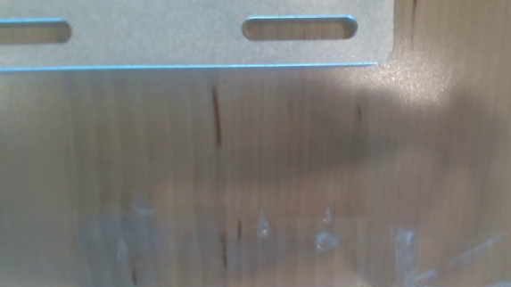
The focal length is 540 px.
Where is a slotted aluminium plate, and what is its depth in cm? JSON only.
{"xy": [116, 33], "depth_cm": 14.8}
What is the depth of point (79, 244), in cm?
16.3
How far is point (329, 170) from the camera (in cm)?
16.5
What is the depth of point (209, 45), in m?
0.15
